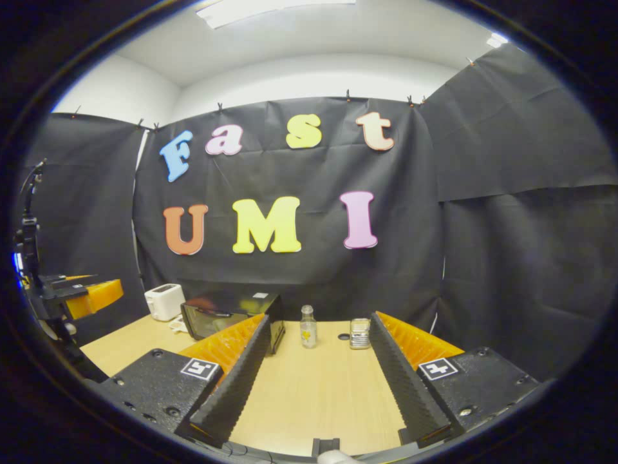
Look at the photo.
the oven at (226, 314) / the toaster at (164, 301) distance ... 45.9 centimetres.
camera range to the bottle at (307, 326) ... 63.1 centimetres.
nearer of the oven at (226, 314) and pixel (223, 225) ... The oven at (226, 314).
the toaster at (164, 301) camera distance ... 74.4 centimetres.
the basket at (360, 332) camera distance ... 62.5 centimetres.
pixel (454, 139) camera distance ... 70.9 centimetres.
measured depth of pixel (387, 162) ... 95.0 centimetres.
